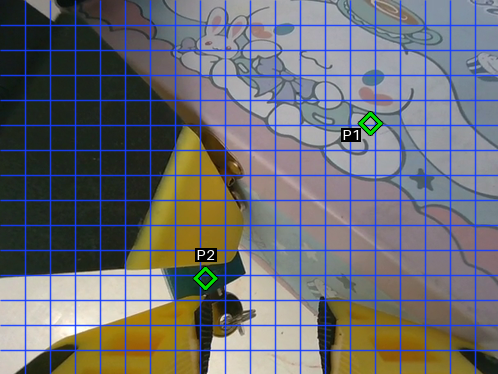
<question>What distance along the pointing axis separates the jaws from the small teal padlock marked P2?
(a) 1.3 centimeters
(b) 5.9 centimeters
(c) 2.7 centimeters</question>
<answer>(a) 1.3 centimeters</answer>
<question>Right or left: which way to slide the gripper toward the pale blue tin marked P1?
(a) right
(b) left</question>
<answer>(a) right</answer>
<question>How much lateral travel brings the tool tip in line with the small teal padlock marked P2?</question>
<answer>2.0 centimeters to the left</answer>
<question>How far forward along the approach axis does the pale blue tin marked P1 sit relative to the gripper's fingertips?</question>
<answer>1.2 centimeters</answer>
